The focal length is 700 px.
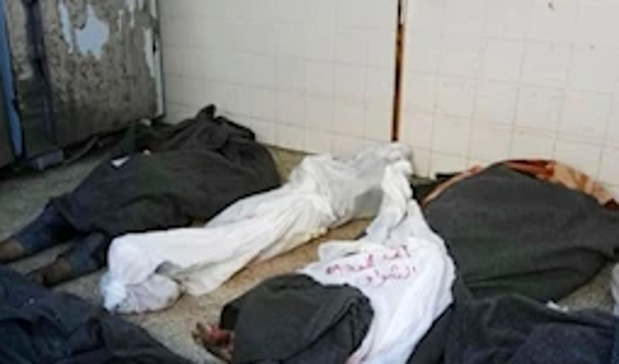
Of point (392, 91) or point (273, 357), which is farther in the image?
point (392, 91)

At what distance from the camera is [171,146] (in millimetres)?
3103

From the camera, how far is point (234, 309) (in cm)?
185

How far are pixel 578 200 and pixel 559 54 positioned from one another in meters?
0.54

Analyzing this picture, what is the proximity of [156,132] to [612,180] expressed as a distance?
195 cm

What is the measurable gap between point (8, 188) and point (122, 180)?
3.00ft

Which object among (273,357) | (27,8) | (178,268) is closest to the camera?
(273,357)

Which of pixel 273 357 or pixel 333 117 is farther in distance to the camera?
pixel 333 117

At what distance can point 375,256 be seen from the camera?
194 cm

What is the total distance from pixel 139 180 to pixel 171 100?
140 centimetres

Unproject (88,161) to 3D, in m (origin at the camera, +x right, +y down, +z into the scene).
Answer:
(-1.14, -0.11, 3.46)

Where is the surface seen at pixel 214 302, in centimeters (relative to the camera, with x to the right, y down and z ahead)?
(-31, 39, 223)

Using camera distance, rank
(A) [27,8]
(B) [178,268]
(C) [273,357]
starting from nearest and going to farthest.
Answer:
(C) [273,357] → (B) [178,268] → (A) [27,8]

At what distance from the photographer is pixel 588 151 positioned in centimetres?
275

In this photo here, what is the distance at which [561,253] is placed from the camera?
2330mm

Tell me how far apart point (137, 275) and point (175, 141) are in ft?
3.63

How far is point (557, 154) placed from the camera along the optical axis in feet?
9.24

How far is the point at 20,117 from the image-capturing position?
10.2 feet

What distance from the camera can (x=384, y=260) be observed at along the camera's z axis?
1.91 m

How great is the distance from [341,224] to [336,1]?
1.00m

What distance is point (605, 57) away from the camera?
2610 mm

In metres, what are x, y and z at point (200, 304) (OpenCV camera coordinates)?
(-0.36, 0.40, 2.21)
